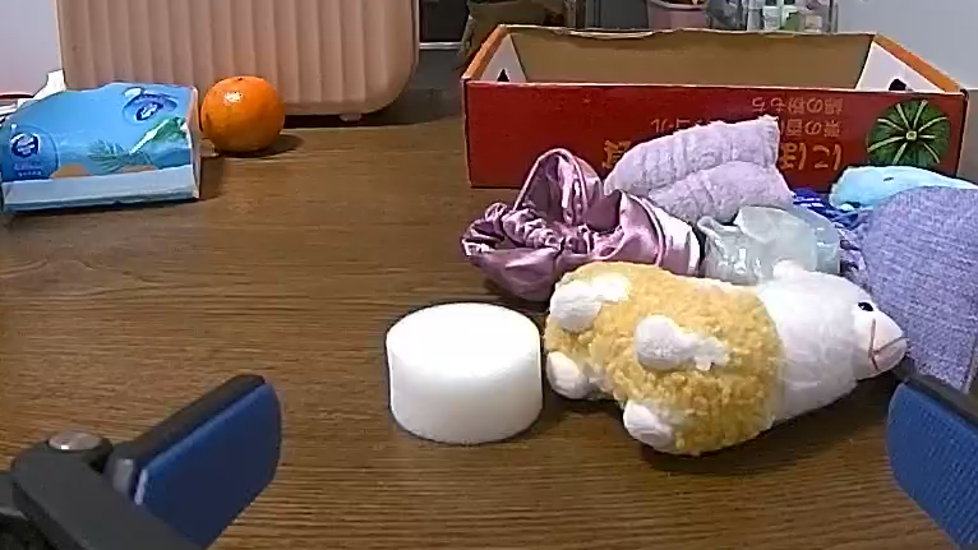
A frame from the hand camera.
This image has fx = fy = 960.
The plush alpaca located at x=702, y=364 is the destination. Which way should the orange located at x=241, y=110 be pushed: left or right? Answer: Right.
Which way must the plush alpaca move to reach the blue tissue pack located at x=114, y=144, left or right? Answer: Left.
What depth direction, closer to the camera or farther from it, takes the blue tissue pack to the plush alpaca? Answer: Closer.
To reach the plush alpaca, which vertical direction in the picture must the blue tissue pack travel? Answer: Down.
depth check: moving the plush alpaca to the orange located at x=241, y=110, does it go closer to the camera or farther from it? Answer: Farther.
